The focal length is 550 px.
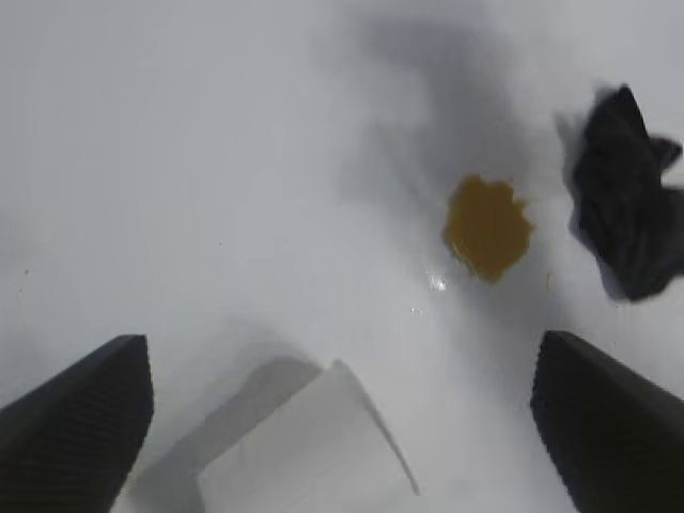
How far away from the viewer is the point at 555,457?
4.54 inches

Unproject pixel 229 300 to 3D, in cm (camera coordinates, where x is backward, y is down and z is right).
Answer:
(-26.6, 2.9, -5.8)

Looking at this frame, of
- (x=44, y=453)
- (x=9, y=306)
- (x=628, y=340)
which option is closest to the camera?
(x=44, y=453)

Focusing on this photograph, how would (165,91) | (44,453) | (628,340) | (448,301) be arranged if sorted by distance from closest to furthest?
(44,453) < (165,91) < (448,301) < (628,340)

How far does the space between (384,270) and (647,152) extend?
0.570 ft

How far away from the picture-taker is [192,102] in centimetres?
27.0

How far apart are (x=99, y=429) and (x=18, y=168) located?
0.598 ft

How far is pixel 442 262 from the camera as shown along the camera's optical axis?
0.311 m

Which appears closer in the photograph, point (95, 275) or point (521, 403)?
point (95, 275)

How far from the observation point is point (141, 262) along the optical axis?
25.4 cm

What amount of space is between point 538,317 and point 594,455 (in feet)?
0.784

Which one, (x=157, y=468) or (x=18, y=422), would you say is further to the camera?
(x=157, y=468)

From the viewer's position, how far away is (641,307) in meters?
0.355

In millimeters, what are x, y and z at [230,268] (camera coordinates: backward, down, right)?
(-268, 13, -57)

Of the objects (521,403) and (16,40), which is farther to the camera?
(521,403)

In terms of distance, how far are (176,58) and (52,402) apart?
0.713 feet

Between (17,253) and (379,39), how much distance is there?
212 mm

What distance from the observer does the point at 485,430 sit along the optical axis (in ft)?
1.013

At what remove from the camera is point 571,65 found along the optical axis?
360 mm

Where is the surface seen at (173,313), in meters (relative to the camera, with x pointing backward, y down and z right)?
(-0.256, 0.033, -0.081)

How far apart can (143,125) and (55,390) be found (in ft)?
0.628

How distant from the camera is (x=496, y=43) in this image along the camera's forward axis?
341 millimetres

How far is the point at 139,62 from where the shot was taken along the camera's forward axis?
26.3 centimetres
